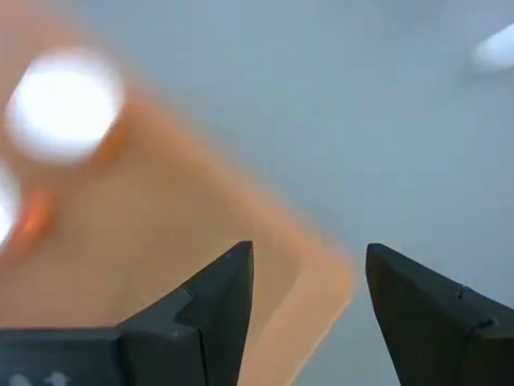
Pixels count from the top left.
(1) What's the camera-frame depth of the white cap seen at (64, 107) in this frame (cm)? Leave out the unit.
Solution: 17.3
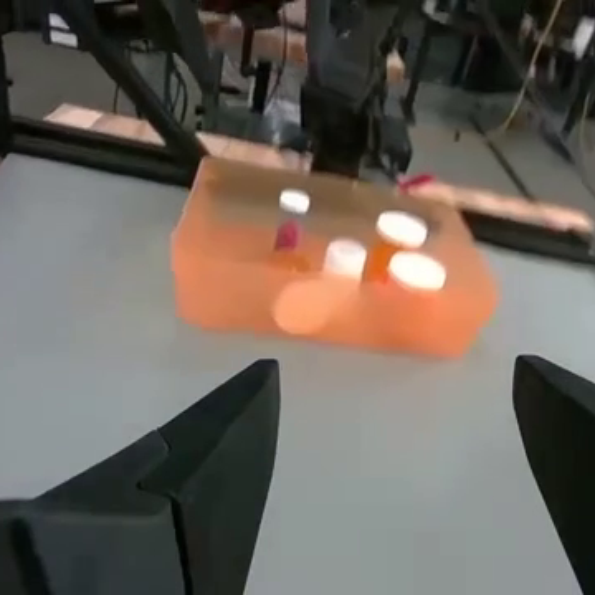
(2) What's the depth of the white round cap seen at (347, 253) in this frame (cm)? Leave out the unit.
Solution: 42.1
